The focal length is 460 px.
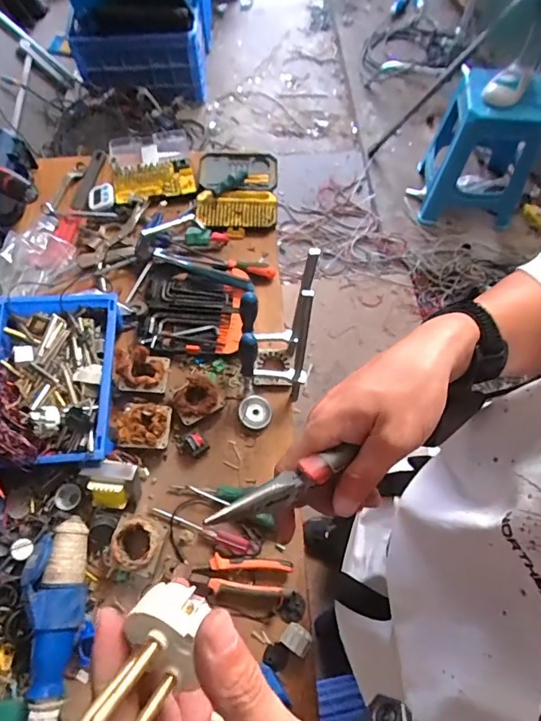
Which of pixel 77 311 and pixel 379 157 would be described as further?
pixel 379 157

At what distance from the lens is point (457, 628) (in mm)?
353

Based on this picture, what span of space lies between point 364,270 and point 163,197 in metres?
1.089

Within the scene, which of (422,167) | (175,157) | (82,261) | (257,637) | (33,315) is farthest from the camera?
(422,167)

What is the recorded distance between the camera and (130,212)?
105.7cm

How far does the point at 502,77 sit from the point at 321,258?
39.49 inches

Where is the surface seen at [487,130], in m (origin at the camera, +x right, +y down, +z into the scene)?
(0.966, -1.024, 2.052)

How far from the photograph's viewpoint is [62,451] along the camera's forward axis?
76.3 cm

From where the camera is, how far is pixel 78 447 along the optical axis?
2.497ft

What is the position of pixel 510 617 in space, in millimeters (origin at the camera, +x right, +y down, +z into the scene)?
(162, 174, 311)

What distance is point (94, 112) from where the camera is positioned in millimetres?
2354

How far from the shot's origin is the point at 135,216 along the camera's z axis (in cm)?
106.2

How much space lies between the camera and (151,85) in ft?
8.234

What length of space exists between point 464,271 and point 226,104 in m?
1.630

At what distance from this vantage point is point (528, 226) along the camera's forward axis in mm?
2109

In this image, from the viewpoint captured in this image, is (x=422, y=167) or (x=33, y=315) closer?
(x=33, y=315)

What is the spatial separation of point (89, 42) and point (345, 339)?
201.7 centimetres

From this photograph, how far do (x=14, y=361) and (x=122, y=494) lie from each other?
304 millimetres

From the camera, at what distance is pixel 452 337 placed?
29.1cm

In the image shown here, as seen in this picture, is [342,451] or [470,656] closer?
[342,451]

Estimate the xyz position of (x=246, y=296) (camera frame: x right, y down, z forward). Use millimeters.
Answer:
(-40, -108, 779)

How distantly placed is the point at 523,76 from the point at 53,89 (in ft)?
7.229

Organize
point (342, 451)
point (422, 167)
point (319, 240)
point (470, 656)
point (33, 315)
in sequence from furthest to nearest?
point (422, 167)
point (319, 240)
point (33, 315)
point (470, 656)
point (342, 451)
